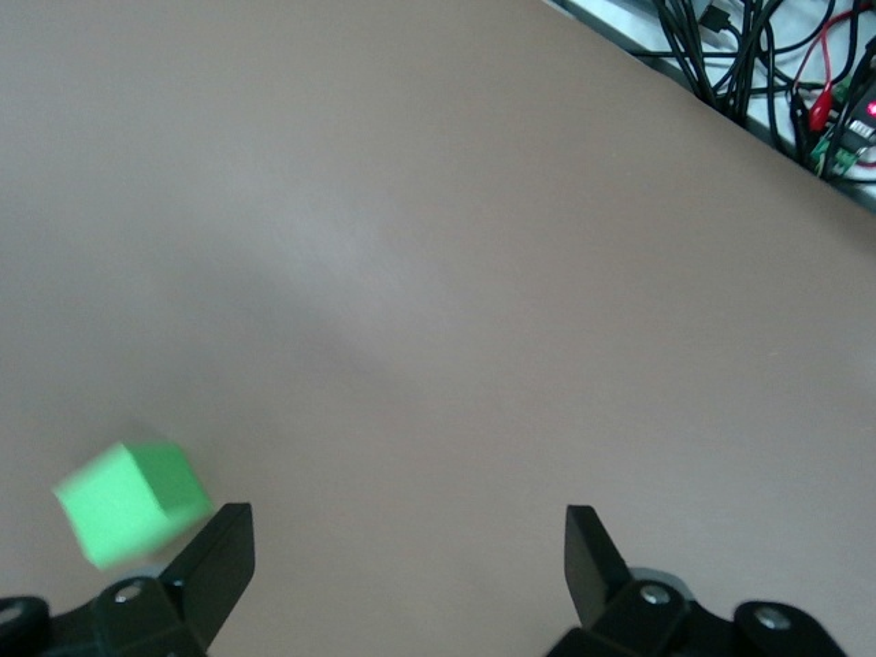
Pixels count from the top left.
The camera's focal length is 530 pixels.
**Along the line the hand is pointing, how far ahead of the fingertips does the green cube lie?
A: 112 mm
B: 202 mm**
B

**Estimate the left/right move needed to align the gripper with the green cube.
A: 211 mm right
B: 211 mm left**
B

